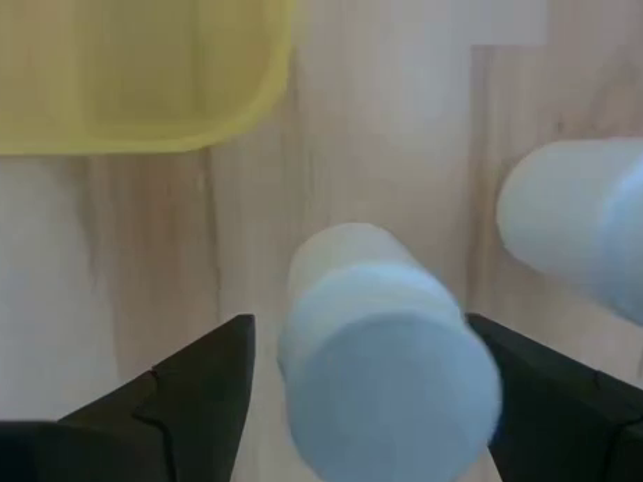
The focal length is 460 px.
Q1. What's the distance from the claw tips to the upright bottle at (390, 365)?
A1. 3.5 cm.

